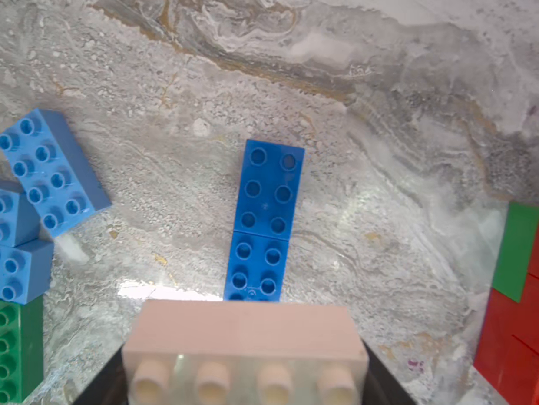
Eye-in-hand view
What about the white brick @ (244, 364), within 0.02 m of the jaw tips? Nope
